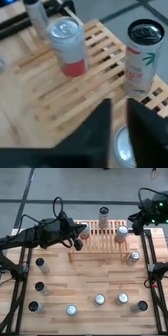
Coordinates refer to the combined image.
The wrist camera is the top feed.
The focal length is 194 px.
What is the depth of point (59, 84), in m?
0.418
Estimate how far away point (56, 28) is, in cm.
34.2
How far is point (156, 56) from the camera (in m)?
0.292
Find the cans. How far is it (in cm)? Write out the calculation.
Position in the image: (143, 59)
Edges: (126, 57), (157, 60)
Span in the image = sqrt((157 - 126)**2 + (60 - 57)**2) = 31 px
Real span ~ 4.8 cm
Depth = focal length * real span / span in the image = 194 * 4.8 / 31 = 30.0 cm
